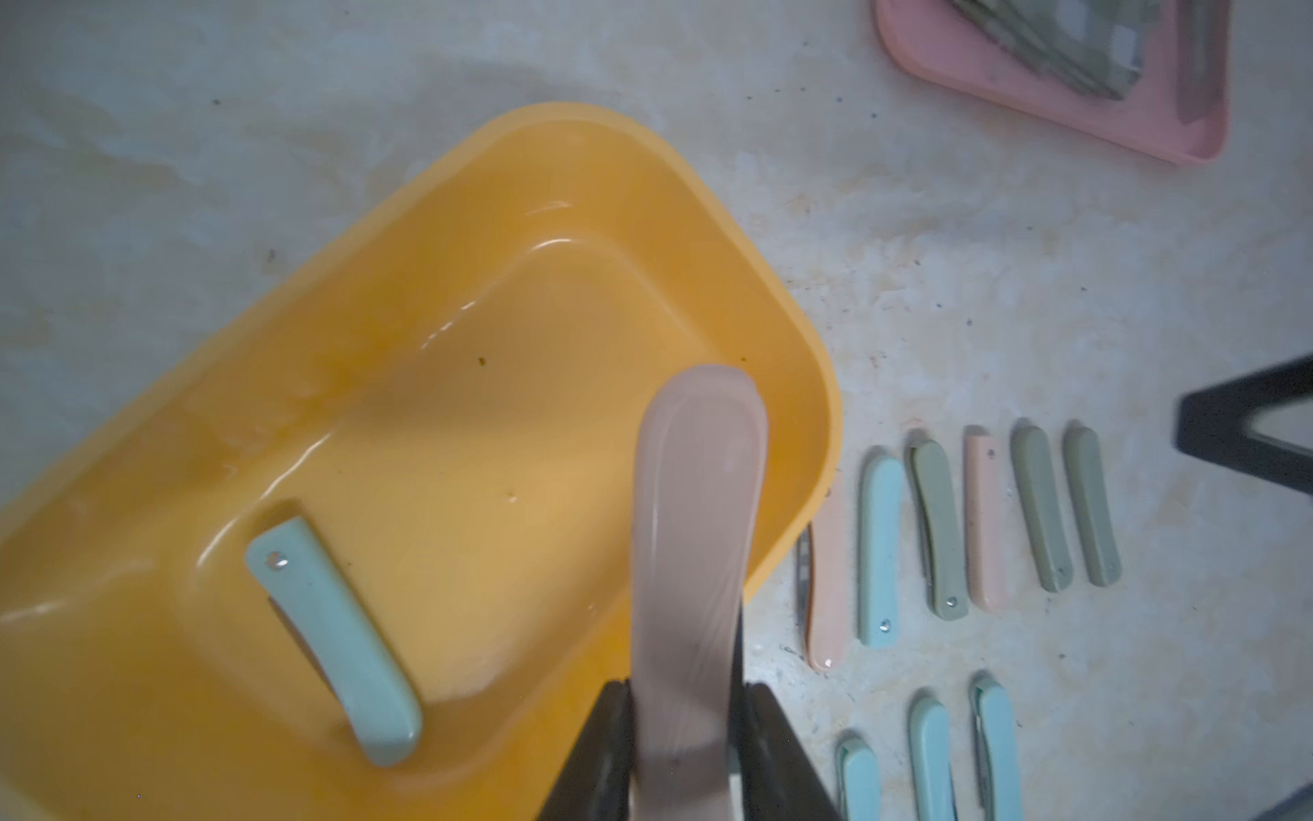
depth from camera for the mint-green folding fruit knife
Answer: 17.0 centimeters
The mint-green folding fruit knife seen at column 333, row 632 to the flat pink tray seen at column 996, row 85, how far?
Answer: 43.7 centimeters
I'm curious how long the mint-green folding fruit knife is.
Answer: 9.6 centimeters
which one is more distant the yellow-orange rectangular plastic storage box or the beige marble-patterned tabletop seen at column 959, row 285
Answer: The beige marble-patterned tabletop
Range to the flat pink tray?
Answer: 28.2 centimeters
